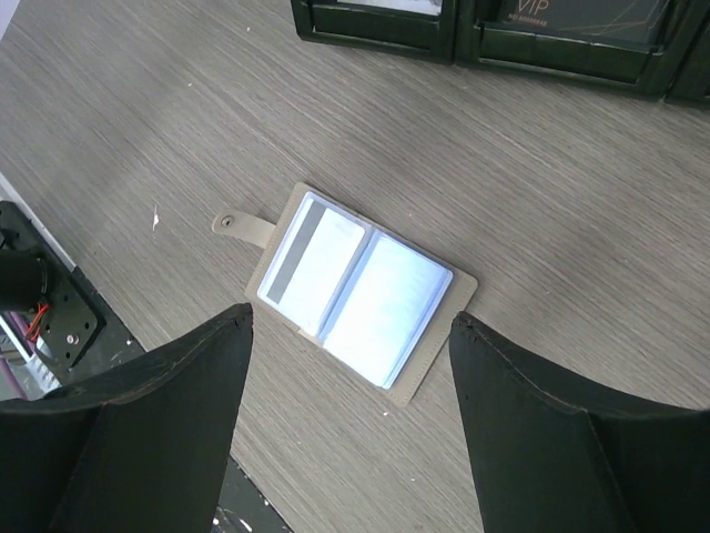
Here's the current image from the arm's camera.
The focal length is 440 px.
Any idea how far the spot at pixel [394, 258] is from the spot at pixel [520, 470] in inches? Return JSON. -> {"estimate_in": 8.7}
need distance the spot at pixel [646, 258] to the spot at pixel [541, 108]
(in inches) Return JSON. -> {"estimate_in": 4.5}
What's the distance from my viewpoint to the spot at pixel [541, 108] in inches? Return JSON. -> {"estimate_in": 11.2}
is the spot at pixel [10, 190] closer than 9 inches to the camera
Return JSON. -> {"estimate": false}
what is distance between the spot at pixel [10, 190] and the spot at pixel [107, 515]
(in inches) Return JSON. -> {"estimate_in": 21.6}
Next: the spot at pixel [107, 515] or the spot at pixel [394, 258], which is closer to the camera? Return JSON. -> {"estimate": "spot at pixel [107, 515]"}
